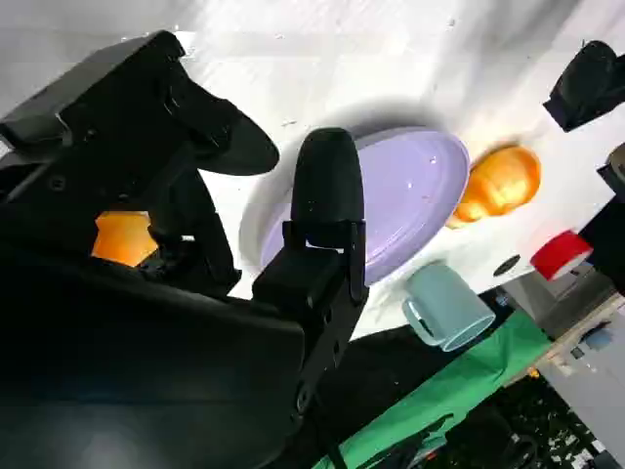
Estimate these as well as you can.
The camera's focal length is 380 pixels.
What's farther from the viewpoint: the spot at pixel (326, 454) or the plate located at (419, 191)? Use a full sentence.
In terms of distance to the camera, between the spot at pixel (326, 454) and the plate located at (419, 191) the larger belongs to the spot at pixel (326, 454).
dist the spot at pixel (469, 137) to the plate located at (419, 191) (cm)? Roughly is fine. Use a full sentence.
The distance separating the spot at pixel (469, 137) and the plate located at (419, 191) is roughly 6 cm.
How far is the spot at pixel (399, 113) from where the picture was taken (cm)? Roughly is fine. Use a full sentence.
Looking through the camera, the spot at pixel (399, 113) is about 27 cm away.
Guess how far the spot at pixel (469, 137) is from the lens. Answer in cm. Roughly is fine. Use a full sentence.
Looking through the camera, the spot at pixel (469, 137) is about 33 cm away.
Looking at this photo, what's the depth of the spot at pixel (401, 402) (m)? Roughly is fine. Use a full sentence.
The camera sees the spot at pixel (401, 402) at a depth of 0.90 m.
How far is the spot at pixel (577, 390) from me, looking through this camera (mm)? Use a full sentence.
Looking through the camera, the spot at pixel (577, 390) is about 2371 mm away.
